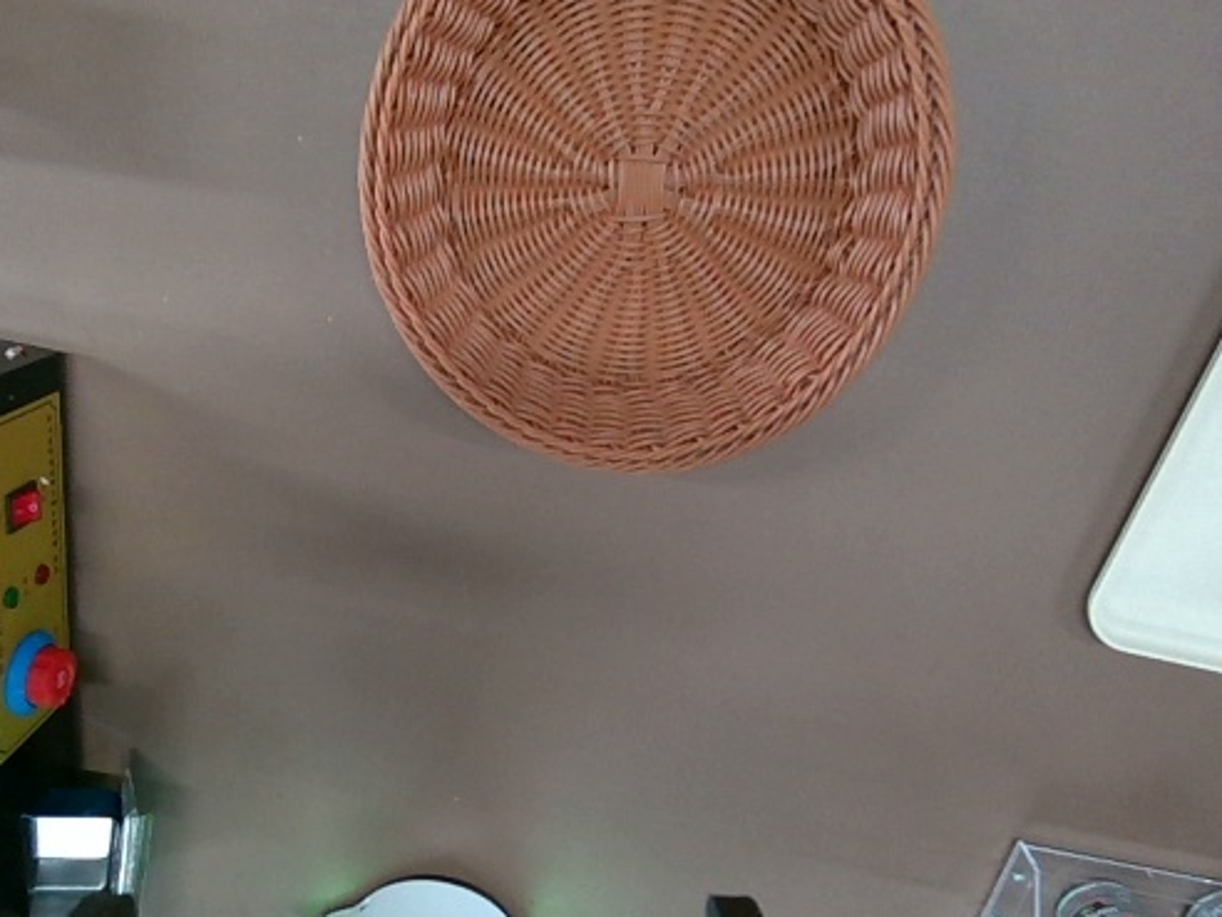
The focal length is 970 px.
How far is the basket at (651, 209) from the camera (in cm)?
49.3
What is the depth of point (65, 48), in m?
0.542
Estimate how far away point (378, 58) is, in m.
0.475
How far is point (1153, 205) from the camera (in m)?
0.506
